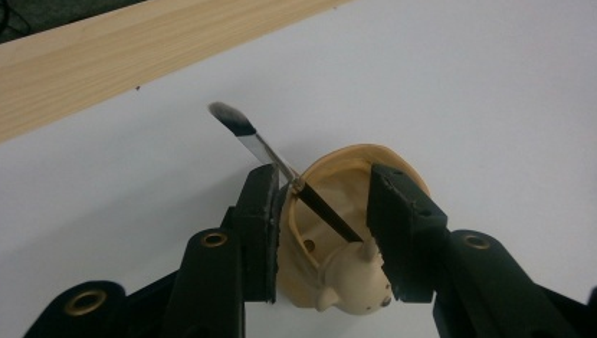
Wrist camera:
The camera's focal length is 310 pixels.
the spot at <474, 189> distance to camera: 0.262 m
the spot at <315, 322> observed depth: 0.200 m
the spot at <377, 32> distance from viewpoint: 0.305 m
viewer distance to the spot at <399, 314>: 0.213 m
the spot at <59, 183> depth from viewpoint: 0.199 m
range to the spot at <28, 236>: 0.186 m
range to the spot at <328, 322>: 0.201 m
